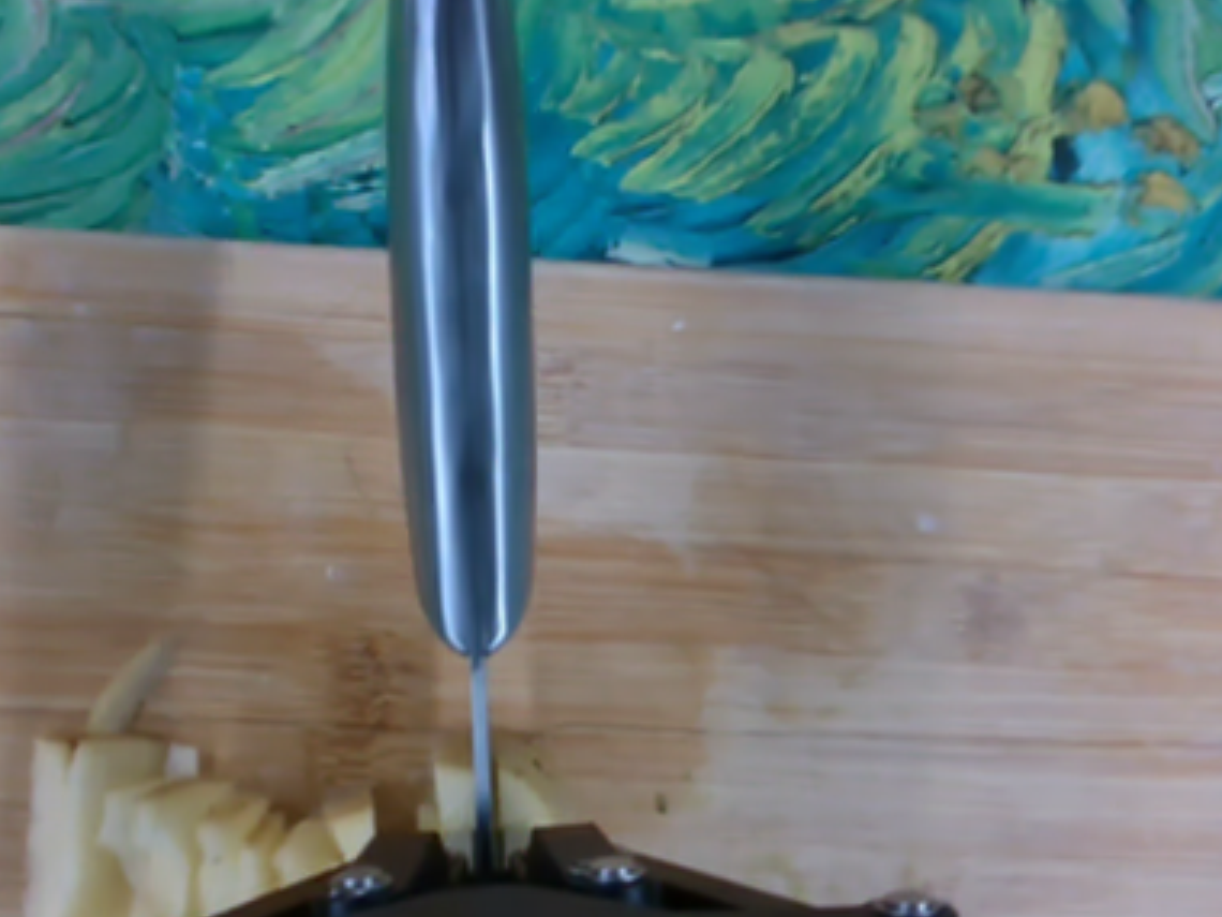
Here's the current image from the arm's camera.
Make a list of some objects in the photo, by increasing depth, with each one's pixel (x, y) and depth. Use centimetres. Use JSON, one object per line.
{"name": "sliced potato piece", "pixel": [258, 876], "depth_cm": 28.2}
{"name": "sliced potato piece", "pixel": [307, 851], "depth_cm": 28.3}
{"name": "sliced potato piece", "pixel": [226, 834], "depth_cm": 28.6}
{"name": "sliced potato piece", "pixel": [348, 818], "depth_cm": 29.0}
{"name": "sliced potato piece", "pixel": [120, 703], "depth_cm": 30.2}

